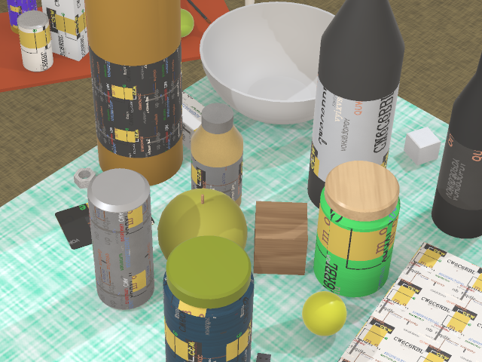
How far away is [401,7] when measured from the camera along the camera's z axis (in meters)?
2.651

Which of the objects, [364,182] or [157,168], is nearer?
[364,182]

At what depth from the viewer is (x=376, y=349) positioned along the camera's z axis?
3.132 feet

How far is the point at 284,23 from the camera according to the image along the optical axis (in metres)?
1.263

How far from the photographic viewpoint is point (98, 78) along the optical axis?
3.458ft

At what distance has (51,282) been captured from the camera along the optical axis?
103.6cm

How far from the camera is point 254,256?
1.034m

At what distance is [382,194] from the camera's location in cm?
96.5

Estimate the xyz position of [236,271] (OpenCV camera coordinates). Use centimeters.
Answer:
(-0.4, 6.9, 85.3)

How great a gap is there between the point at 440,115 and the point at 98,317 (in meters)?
1.494

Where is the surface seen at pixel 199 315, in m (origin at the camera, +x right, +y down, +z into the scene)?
(-0.032, 0.102, 0.845)

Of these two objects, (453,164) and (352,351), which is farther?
(453,164)

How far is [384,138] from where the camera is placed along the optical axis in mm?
1049

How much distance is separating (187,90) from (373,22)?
334 millimetres

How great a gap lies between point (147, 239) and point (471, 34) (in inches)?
69.74

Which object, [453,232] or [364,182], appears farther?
[453,232]

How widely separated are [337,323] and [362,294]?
58mm
